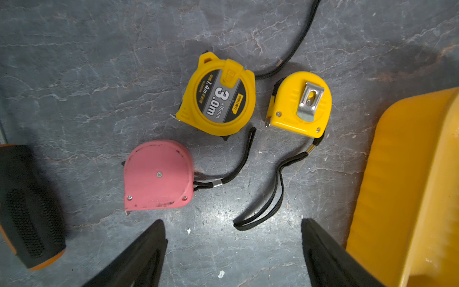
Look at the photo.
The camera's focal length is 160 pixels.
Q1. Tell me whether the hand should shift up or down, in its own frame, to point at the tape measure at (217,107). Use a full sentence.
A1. In the end effector's frame, pointing straight at the tape measure at (217,107) requires the gripper to move up.

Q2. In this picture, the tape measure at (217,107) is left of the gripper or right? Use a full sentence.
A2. Relative to the gripper, the tape measure at (217,107) is on the left.

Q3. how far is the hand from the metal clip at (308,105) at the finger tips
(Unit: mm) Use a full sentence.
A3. The Euclidean distance from the gripper fingertips to the metal clip at (308,105) is 119 millimetres.

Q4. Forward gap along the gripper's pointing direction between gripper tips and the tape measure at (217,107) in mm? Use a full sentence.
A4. In the gripper's forward direction, the gap from the tips to the tape measure at (217,107) measures 65 millimetres.

